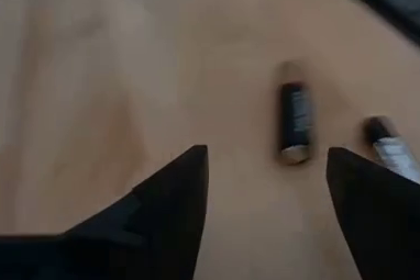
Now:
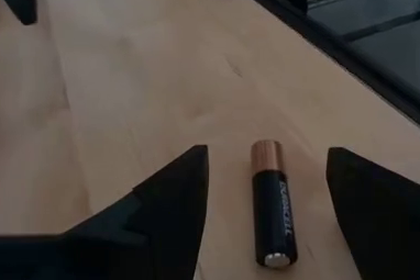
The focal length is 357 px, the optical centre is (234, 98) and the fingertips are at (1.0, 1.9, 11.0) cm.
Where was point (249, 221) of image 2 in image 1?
[270, 125]
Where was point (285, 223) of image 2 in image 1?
[303, 123]
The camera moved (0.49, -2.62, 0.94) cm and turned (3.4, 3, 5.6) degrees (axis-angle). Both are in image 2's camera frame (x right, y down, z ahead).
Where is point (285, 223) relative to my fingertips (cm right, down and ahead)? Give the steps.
Match in image 1: (303, 123)
Lens distortion: small
With the camera's turn undone = (303, 123) rotated by (-3.4, -3, -5.6) degrees = (287, 138)
Shift in y = 138 − 223 = -85 px
Pixels from centre = 138 − 98 = 40 px
Depth = (focal length × move down − pixels from centre × move ahead) / shift = (357 × (-2.62) − 40 × 0.94) / (-85) = (-935.34 − 37.6) / (-85) = -972.94 / (-85) = 11.4 cm
Right of the camera = (x − centre x) × depth / focal length = (285 − 234) × 11.4 / 357 = 1.6 cm
Down from the camera = (y − centre y) × depth / focal length = (223 − 98) × 11.4 / 357 = 4.0 cm
Offset = (right, down, depth) − fingertips = (1.6, 4.0, 11.4) − (1.0, 1.9, 11.0) = (0.6, 2.1, 0.4) cm
Would the fingertips close on that exact spot? no
